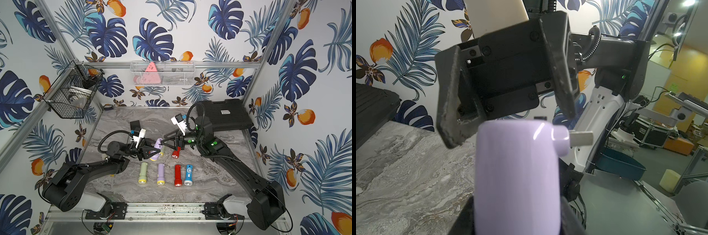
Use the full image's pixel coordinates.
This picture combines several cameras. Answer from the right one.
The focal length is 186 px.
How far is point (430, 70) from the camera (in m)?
0.657
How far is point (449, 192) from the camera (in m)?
0.452
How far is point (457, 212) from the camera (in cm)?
41.0
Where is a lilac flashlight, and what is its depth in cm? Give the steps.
Location: (515, 190)
Endpoints: (473, 197), (560, 200)
Size in the image = √((560 - 473)² + (200 - 197)²) = 87 px
Physical size ≈ 3.4 cm
Depth = focal length × physical size / size in the image = 186 × 3.4 / 87 = 7.3 cm
